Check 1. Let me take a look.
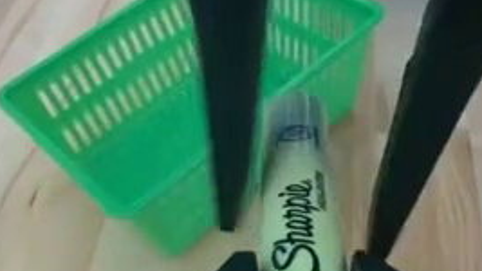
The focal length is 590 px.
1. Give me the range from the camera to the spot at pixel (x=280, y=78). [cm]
Approx. 33.2cm
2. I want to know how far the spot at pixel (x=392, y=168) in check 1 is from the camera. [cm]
Approx. 11.7cm
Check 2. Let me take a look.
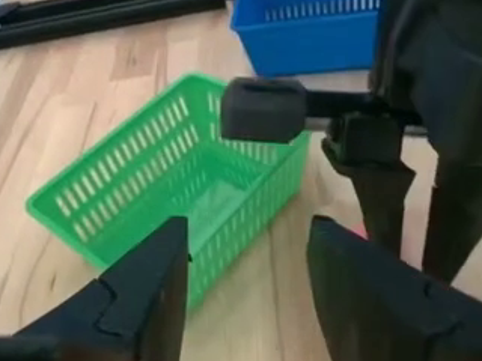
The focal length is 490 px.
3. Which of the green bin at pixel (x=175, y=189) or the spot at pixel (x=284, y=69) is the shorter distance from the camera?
The green bin at pixel (x=175, y=189)
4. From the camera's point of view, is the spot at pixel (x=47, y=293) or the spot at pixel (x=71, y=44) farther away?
The spot at pixel (x=71, y=44)
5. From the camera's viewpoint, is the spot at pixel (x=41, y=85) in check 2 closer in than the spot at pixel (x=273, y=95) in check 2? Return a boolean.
False
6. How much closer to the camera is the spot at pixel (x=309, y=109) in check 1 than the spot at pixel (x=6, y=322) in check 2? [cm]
14.9cm
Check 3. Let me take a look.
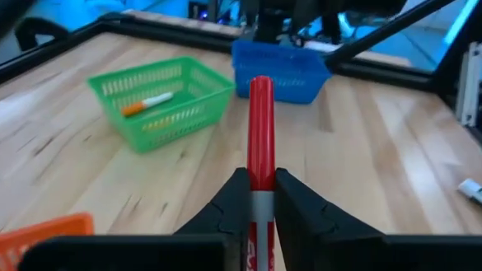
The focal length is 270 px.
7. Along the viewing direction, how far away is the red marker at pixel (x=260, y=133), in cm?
Approx. 10.5cm
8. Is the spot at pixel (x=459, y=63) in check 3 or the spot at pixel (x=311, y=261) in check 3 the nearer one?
The spot at pixel (x=311, y=261) in check 3
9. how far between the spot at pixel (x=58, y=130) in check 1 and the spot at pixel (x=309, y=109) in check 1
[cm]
Approx. 18.6cm
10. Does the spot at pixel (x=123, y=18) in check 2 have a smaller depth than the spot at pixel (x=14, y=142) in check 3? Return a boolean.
False
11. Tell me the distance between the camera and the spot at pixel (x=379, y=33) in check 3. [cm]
Approx. 49.5cm
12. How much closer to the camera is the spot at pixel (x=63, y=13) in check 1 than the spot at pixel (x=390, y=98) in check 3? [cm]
7.8cm
